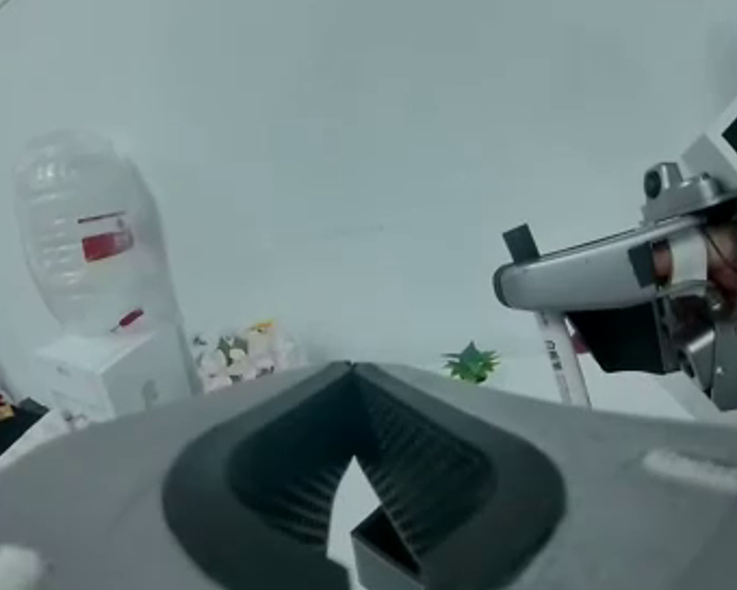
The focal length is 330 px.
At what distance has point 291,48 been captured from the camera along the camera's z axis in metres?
0.568

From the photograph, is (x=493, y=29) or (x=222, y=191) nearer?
(x=493, y=29)

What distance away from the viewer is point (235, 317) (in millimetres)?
834

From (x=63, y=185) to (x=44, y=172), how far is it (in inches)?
2.16

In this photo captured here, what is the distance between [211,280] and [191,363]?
11.35 inches

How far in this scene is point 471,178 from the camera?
0.644 meters

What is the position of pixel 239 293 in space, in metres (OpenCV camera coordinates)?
(-0.324, 0.007, 0.806)

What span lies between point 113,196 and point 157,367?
45.3 cm

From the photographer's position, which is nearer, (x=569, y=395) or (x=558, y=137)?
(x=569, y=395)

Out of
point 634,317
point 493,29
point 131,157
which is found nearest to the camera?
point 634,317

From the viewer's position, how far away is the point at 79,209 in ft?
1.836

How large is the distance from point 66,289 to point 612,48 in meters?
1.358

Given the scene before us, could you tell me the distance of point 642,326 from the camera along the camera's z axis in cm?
17.5

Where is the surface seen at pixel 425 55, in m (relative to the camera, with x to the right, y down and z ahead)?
(0.130, -0.487, 0.552)

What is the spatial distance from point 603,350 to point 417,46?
0.655m

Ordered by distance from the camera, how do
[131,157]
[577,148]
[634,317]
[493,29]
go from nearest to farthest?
[634,317] → [493,29] → [577,148] → [131,157]

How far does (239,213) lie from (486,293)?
604 millimetres

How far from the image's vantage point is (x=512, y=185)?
2.101 ft

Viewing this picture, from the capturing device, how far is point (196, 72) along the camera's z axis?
0.603 m

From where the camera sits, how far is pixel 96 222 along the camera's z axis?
59.8 centimetres

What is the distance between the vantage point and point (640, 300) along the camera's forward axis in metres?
0.136

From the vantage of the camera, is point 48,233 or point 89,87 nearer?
point 48,233

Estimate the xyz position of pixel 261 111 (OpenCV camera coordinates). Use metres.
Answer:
(-0.244, -0.404, 0.629)
